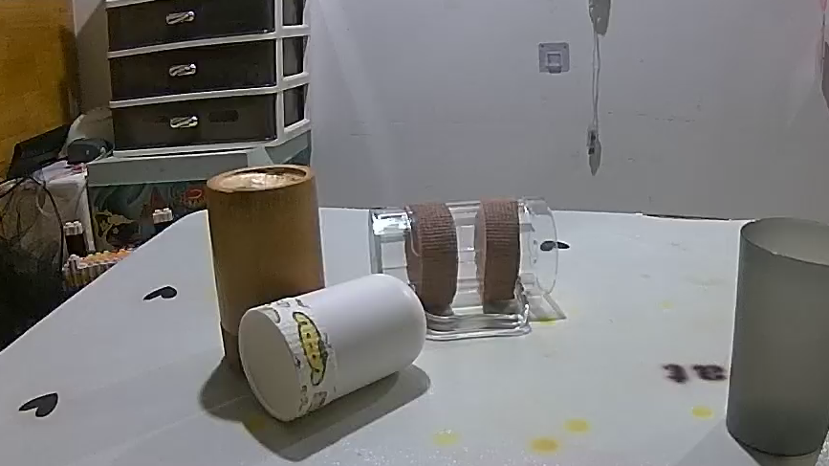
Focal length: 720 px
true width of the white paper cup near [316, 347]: 59 millimetres.
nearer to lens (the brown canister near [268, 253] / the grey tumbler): The grey tumbler.
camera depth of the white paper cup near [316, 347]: 362 millimetres.
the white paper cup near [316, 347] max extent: 110 millimetres.
